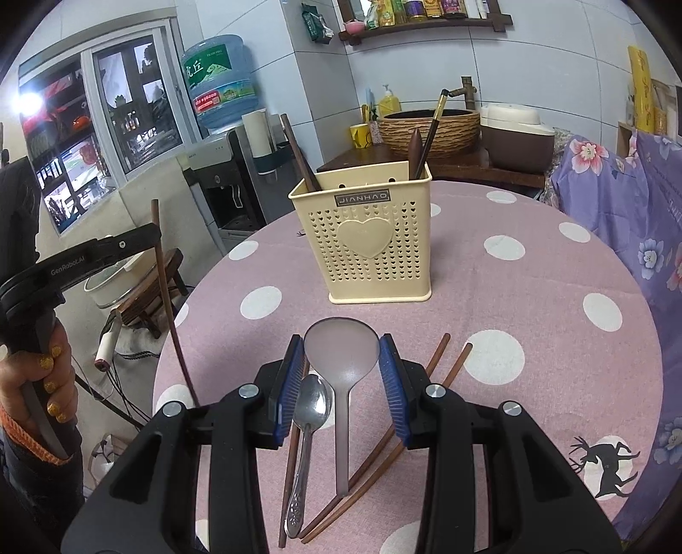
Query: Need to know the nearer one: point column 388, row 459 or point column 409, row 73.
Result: point column 388, row 459
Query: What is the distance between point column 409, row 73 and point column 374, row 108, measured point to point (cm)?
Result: 24.9
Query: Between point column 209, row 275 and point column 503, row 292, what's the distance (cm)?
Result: 51.1
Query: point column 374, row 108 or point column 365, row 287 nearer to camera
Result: point column 365, row 287
